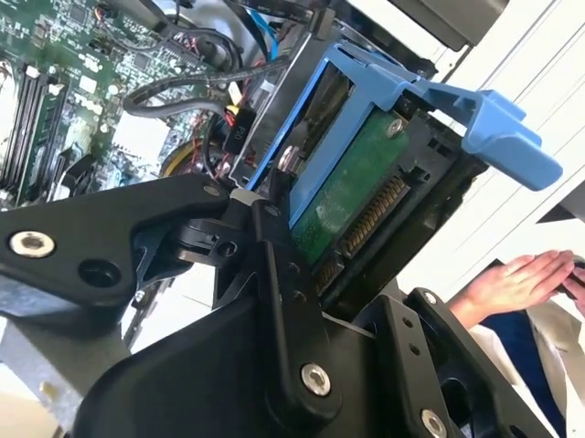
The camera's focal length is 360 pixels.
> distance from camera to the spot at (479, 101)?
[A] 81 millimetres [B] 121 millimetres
A
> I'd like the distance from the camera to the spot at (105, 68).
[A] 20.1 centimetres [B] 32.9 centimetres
B
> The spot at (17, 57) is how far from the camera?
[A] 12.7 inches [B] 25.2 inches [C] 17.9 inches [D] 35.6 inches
A
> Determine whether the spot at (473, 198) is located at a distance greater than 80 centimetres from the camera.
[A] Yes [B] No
B
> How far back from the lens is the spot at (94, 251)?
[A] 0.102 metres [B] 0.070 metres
B
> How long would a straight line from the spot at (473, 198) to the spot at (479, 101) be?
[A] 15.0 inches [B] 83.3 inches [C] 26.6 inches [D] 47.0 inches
A
